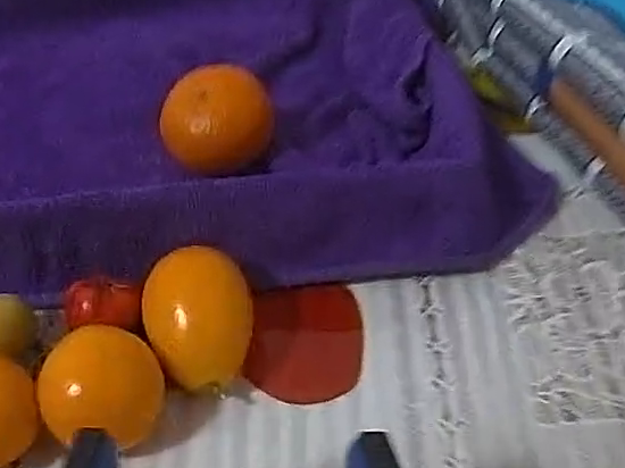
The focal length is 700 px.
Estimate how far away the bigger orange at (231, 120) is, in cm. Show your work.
True size ≈ 4.2 cm
Edges: (158, 120), (274, 120)
Size in pixels = 274 - 158 = 116 px
Distance from the camera = focal length × true size / size in pixels = 700 × 4.2 / 116 = 25.3 cm
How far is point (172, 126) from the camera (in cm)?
25.1
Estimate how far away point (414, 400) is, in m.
0.190
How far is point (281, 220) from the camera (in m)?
0.209
